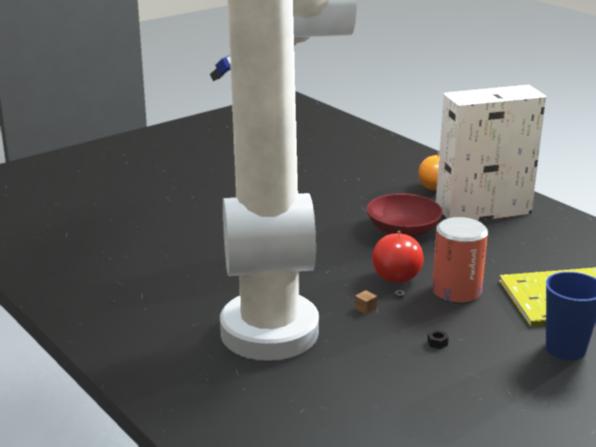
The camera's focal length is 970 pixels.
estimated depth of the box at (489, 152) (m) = 1.63
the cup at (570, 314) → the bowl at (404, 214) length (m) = 0.47
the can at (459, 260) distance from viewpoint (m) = 1.40
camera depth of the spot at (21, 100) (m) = 3.21
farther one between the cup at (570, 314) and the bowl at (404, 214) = bowl
